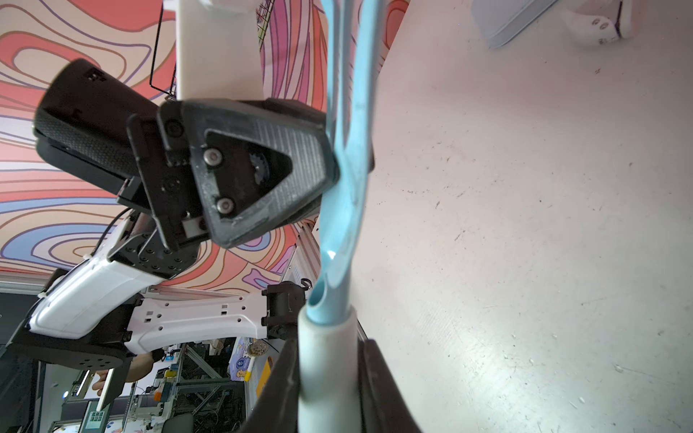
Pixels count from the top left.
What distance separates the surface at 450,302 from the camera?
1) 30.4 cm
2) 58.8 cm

1) 30.4 cm

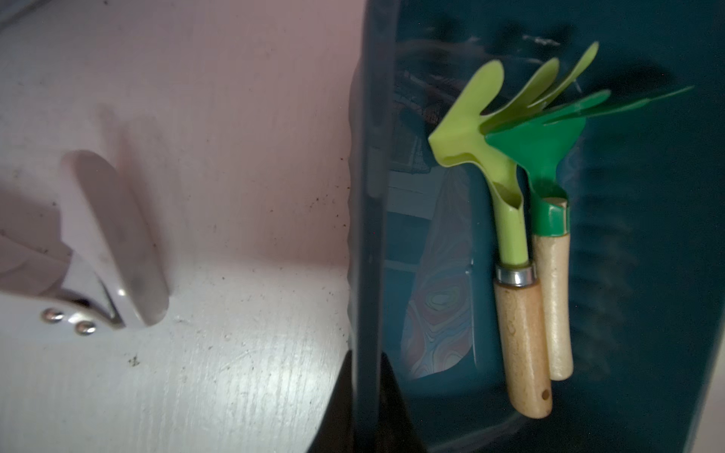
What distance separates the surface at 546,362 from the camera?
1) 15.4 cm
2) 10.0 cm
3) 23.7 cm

1) 15.4 cm

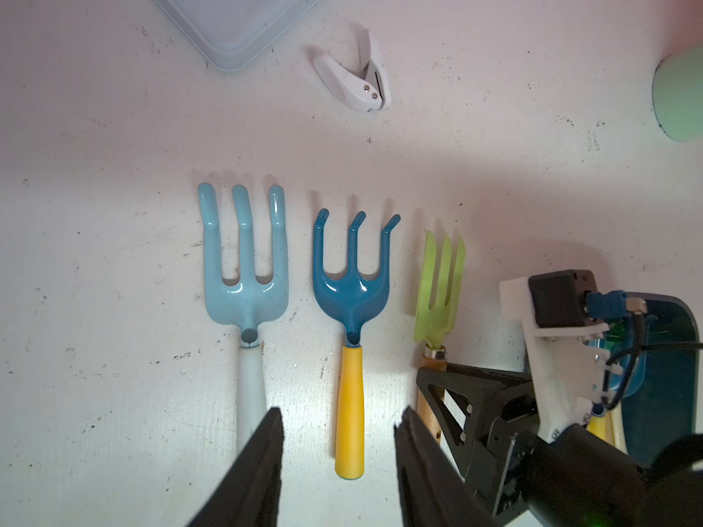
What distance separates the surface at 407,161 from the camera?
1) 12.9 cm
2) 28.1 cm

2) 28.1 cm

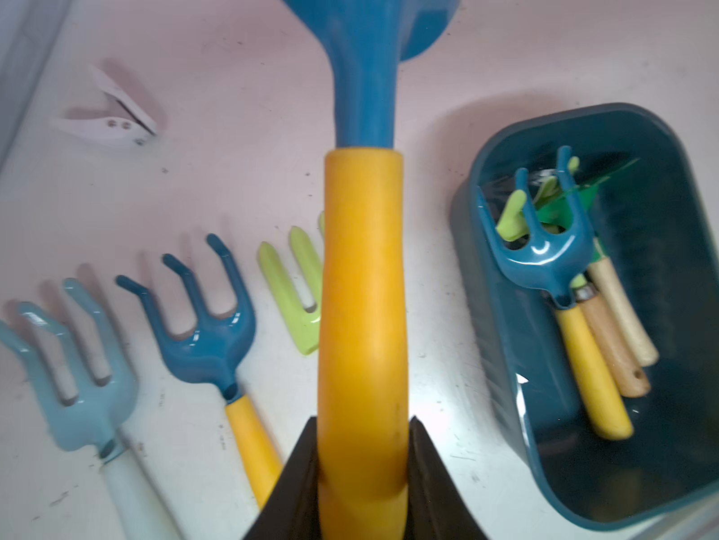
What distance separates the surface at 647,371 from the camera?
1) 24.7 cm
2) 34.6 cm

1) 24.7 cm

